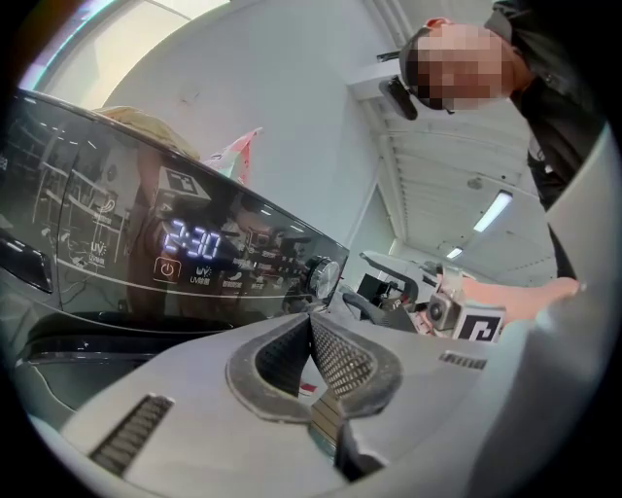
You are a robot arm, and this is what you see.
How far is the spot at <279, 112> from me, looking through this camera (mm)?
736mm
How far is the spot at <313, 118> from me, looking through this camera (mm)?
911mm
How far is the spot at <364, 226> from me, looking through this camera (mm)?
2482mm
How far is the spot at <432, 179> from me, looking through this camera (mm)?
1861mm
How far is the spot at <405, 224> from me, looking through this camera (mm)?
3896mm
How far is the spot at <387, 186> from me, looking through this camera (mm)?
2378mm
